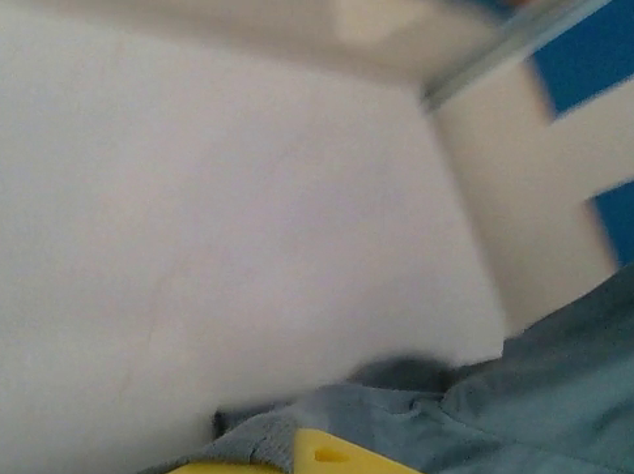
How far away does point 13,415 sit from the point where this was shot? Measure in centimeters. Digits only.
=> 28.0
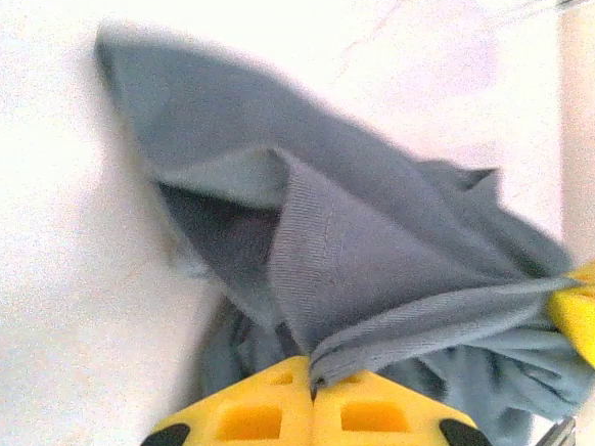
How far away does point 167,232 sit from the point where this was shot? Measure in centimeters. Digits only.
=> 16.0
